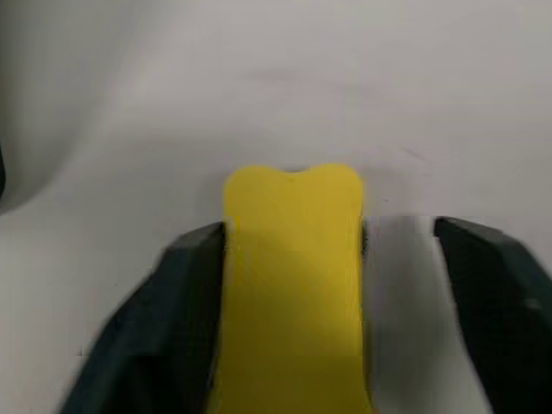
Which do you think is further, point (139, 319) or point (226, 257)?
point (226, 257)

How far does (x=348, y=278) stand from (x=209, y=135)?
5.5 cm

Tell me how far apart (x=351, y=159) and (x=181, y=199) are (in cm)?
4.6

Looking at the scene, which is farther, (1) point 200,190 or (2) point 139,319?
(1) point 200,190

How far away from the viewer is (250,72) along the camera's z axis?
0.121 meters

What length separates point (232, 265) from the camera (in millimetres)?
96

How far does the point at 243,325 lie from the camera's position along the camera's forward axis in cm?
9.1

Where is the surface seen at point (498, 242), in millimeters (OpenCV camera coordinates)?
(41, 7, 79)

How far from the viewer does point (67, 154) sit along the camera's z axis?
0.115m

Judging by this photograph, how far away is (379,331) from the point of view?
10.1 centimetres

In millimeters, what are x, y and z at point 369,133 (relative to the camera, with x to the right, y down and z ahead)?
(25, -20, 116)

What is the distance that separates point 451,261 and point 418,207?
1.8 cm

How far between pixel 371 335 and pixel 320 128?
0.055m

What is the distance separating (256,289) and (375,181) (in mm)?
43

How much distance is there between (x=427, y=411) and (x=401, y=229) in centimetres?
4.2

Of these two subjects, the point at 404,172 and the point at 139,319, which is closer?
the point at 139,319

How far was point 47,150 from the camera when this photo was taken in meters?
0.115

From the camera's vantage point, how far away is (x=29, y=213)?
4.39 inches

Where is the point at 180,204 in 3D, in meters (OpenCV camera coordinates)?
(-0.025, -0.001, 0.114)

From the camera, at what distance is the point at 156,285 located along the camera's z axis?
0.071m

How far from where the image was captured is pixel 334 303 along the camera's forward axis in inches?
3.54
